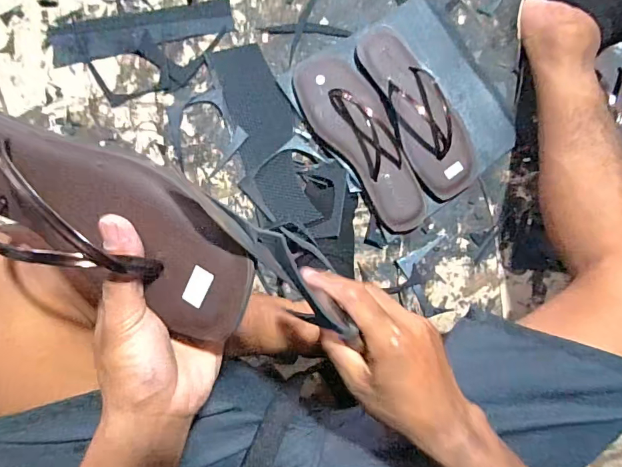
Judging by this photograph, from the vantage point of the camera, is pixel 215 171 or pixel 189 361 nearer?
pixel 189 361

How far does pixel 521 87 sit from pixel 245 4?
40.4 centimetres

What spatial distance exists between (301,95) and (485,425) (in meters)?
0.441

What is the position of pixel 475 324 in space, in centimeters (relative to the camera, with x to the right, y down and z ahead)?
(16.9, 9.4, 44.0)

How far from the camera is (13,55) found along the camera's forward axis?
0.613 meters

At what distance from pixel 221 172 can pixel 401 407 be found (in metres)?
0.409

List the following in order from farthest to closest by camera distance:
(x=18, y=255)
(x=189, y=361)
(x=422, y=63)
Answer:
(x=422, y=63) → (x=189, y=361) → (x=18, y=255)

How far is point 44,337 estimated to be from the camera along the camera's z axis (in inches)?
12.26

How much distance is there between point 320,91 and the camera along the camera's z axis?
571 mm

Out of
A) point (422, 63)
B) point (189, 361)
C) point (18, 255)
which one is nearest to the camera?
point (18, 255)

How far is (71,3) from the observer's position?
24.18 inches

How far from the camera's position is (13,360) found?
11.91 inches

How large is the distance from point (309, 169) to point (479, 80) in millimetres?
265

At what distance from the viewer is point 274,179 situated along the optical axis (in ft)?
1.939

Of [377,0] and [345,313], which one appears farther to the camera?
[377,0]

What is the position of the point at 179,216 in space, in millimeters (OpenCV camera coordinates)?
(-76, -10, 246)

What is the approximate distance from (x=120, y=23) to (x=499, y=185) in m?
0.585

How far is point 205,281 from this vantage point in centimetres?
25.0

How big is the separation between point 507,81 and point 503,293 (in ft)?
0.961

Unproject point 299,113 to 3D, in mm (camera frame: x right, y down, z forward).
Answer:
(-16, -165, 589)

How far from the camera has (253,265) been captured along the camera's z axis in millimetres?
249

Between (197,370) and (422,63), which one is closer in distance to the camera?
(197,370)

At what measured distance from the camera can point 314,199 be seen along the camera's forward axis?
1.863ft
